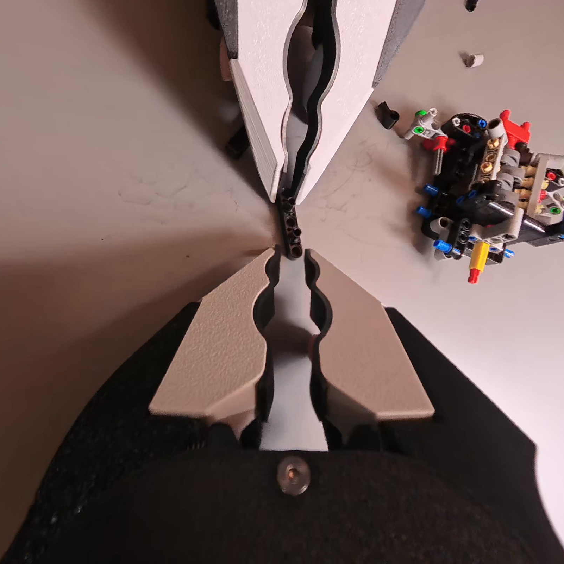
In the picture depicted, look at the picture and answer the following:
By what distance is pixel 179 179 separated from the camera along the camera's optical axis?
0.152 metres

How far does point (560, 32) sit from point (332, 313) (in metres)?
0.336

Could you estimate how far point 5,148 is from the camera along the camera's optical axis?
139 mm

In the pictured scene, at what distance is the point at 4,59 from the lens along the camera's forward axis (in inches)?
5.67

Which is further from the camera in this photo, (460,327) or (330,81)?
(460,327)

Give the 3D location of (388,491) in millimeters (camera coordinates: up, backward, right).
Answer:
(-35, -47, 18)

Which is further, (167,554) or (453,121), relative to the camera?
(453,121)

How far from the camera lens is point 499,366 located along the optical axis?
17.3 centimetres

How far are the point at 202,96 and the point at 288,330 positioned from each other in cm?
13.9

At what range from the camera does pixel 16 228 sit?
13.6 cm

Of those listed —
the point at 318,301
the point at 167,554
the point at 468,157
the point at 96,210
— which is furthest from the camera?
the point at 468,157

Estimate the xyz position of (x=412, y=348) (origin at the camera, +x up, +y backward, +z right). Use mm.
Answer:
(-19, -78, 37)

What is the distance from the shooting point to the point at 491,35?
0.682ft

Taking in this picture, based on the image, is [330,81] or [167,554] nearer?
[167,554]

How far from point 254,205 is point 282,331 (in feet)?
0.232

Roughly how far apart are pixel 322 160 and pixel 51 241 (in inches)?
5.30

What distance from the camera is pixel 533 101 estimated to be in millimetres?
207

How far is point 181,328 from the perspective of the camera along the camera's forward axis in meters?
0.087

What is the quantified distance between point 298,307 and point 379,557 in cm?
11.7

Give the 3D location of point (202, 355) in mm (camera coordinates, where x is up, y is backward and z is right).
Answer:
(-20, -78, -21)

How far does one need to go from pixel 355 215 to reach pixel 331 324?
10.1 centimetres

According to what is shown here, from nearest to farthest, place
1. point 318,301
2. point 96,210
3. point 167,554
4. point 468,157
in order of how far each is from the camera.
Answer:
point 167,554
point 318,301
point 96,210
point 468,157

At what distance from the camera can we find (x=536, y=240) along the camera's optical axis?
0.150 m
